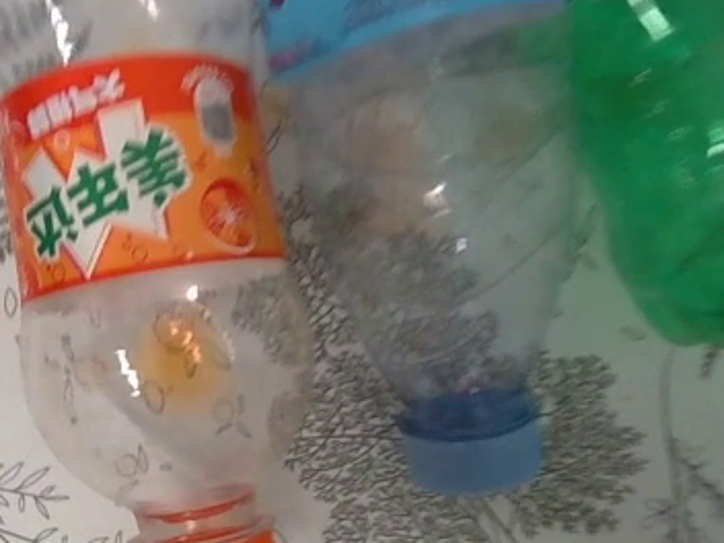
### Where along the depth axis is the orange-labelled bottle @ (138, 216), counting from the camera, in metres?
0.148m

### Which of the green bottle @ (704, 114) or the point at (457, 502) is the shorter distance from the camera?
The green bottle @ (704, 114)

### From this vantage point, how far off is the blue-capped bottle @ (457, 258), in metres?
0.170m

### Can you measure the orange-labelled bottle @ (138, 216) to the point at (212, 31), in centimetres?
4.5cm

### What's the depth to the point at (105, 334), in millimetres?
150mm

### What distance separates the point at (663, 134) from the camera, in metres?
0.179m

